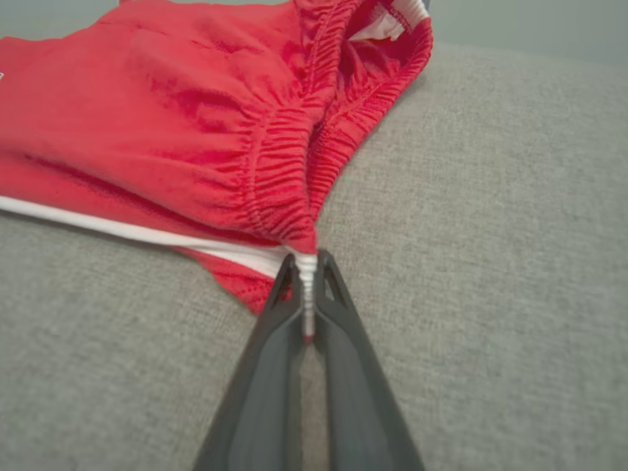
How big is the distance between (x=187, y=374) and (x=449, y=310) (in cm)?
7.7

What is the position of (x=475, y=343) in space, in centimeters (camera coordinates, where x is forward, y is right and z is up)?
(9.3, 4.5, -3.0)

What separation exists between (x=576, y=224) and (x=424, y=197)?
5.4cm

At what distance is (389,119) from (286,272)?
0.10 meters

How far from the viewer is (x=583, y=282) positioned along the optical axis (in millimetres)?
105

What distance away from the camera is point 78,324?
93 mm

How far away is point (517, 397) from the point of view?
0.09 metres

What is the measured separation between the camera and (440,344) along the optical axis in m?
0.09

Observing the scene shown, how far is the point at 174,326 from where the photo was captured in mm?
94

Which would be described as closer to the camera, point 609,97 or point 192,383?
point 192,383

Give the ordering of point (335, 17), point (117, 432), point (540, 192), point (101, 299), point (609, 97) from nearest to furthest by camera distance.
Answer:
point (117, 432)
point (101, 299)
point (540, 192)
point (335, 17)
point (609, 97)

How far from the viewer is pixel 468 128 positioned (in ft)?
0.50

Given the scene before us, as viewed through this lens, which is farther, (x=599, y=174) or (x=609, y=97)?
(x=609, y=97)

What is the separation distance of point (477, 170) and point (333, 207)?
0.06 metres

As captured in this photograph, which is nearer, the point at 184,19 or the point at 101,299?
the point at 101,299

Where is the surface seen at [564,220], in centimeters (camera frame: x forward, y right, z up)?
(12.0, 9.1, 0.5)

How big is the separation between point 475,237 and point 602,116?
12.1 cm

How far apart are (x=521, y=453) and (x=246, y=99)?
0.454 feet

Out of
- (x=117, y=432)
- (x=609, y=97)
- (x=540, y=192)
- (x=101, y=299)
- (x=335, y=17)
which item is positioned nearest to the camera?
(x=117, y=432)

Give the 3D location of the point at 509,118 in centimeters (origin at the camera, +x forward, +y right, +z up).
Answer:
(16.0, 9.5, 5.7)

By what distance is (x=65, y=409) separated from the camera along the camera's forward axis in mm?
80

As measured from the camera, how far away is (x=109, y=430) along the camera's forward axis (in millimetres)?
78

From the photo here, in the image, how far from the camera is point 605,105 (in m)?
0.17
